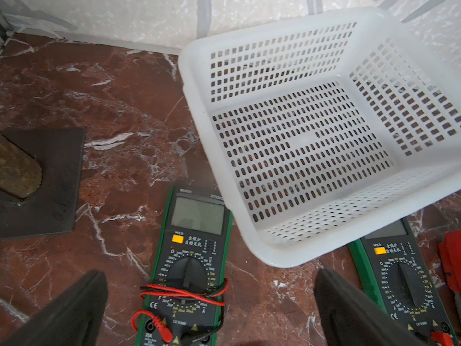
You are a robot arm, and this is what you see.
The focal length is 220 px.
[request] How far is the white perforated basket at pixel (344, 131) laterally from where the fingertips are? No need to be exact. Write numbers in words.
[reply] right by nine inches
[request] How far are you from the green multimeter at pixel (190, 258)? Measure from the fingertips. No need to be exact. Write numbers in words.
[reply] six inches
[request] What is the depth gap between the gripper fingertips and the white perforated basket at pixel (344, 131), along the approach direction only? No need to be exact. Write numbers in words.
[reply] eleven inches
